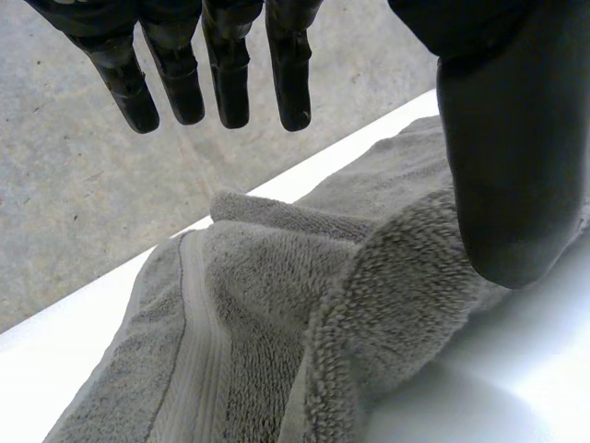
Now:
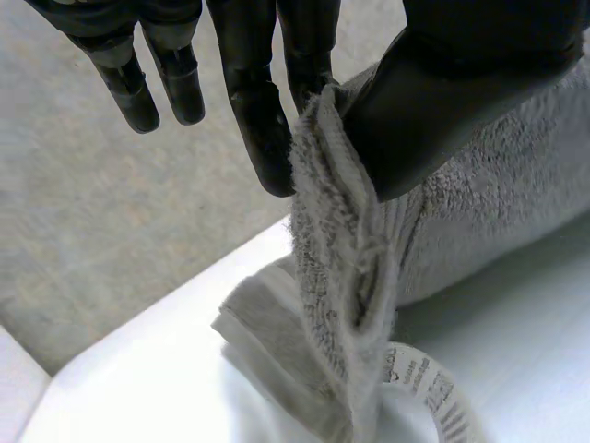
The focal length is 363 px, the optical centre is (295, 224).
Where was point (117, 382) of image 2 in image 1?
out of view
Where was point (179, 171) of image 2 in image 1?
[47, 173]
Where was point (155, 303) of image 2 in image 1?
[4, 331]
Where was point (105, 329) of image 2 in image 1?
out of view
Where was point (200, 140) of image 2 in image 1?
[77, 140]
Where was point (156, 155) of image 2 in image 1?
[16, 153]
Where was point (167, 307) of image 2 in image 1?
[15, 337]
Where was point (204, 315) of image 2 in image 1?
[52, 344]
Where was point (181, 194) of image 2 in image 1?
[48, 200]
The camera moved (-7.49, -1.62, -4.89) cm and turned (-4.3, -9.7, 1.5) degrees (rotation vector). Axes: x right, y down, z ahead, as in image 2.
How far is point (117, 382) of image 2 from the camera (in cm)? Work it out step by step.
Same point in image 1: out of view, so can't triangulate
Depth by eye ≈ 46.0 cm
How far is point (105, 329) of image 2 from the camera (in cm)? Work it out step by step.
Same point in image 1: out of view, so can't triangulate
Depth by eye ≈ 62.5 cm
